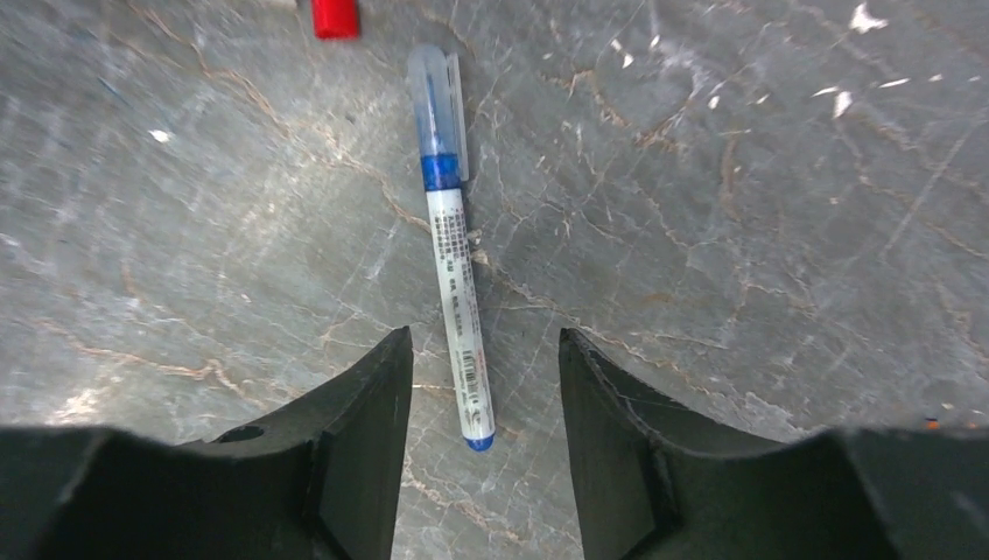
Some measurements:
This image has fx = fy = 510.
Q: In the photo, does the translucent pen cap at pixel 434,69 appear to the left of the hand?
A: yes
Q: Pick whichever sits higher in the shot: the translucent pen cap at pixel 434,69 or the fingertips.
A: the translucent pen cap at pixel 434,69
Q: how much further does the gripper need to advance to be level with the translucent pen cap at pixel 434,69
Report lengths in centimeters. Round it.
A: 6 cm
